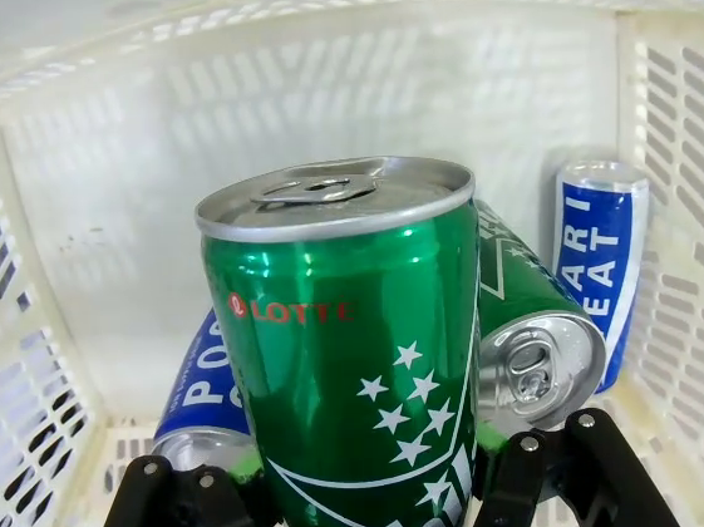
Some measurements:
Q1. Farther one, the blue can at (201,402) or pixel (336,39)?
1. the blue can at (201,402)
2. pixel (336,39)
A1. 2

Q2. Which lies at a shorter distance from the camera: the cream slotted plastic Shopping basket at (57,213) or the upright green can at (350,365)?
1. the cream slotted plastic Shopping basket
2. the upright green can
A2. 2

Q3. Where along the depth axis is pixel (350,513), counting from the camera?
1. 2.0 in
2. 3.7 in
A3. 2

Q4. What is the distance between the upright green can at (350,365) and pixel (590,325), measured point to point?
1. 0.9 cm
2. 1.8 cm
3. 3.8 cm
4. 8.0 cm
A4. 4

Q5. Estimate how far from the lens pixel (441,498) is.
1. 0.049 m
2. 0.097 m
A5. 2

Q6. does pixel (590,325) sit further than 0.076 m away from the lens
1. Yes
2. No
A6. 1

